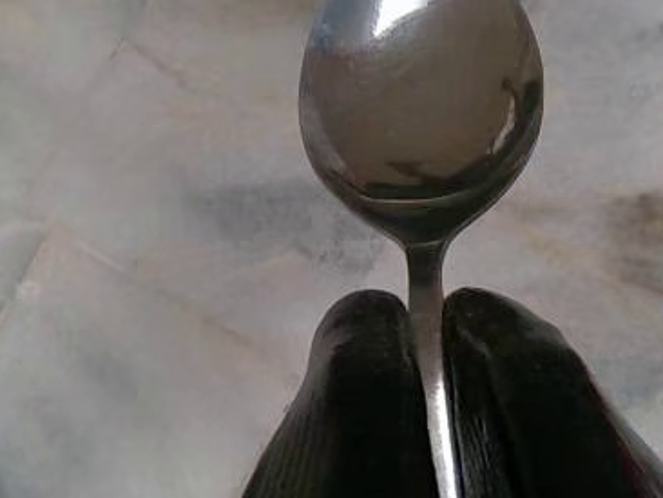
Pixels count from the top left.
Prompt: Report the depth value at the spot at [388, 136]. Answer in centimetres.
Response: About 10.8 cm.

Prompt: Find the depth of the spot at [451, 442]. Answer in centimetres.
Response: About 7.8 cm.

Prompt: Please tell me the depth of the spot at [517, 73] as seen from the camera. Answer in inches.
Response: About 4.2 in.

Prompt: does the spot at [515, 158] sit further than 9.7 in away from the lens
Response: No.

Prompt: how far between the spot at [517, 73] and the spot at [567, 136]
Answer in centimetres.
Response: About 63.7 cm.

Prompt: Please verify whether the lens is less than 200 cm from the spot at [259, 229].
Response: Yes.

